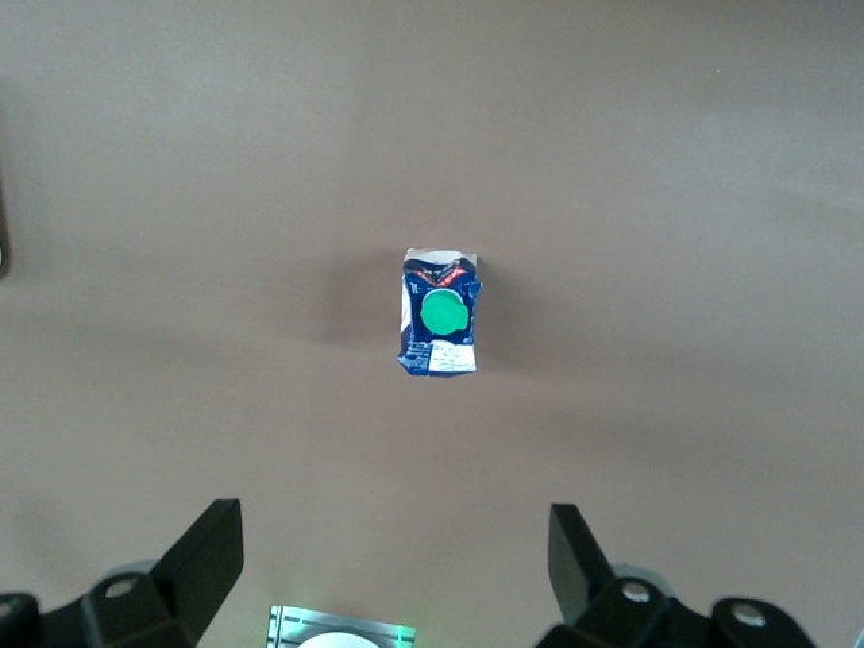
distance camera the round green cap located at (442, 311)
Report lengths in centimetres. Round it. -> The round green cap located at (442, 311) sits about 39 centimetres away.
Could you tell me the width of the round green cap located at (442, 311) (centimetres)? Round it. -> My estimate is 3 centimetres.
